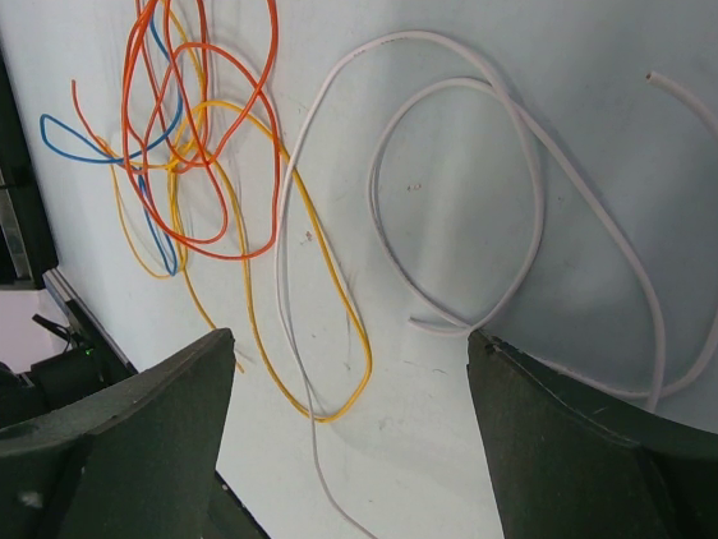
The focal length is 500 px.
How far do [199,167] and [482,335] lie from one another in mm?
171

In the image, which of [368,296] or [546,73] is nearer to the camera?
[546,73]

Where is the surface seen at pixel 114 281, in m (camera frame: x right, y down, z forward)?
(-0.210, 0.010, 0.425)

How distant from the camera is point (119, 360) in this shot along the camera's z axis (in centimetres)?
49.5

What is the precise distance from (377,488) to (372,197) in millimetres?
130

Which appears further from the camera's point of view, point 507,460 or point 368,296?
point 368,296

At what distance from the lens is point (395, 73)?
0.14m

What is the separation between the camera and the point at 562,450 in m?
0.08

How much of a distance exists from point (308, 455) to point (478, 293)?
0.15 metres

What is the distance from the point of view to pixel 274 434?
0.911ft

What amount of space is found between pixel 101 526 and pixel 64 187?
457 millimetres

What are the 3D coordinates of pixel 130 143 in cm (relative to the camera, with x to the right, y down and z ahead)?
(-13.8, -7.6, 30.0)

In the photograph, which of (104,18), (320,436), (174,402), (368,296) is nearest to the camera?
(174,402)

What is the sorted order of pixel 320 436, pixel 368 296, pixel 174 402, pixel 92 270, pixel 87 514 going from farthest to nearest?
pixel 92 270
pixel 320 436
pixel 368 296
pixel 174 402
pixel 87 514

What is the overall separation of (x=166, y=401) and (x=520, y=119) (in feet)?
0.33

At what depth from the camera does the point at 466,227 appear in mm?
141

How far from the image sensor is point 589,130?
0.358 feet

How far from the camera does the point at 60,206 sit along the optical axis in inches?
19.04

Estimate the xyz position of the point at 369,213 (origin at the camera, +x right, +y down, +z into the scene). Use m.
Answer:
(0.004, -0.018, 0.168)

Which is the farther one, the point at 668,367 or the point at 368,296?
the point at 368,296

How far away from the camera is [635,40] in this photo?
0.10 meters

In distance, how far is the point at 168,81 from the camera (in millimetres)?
243
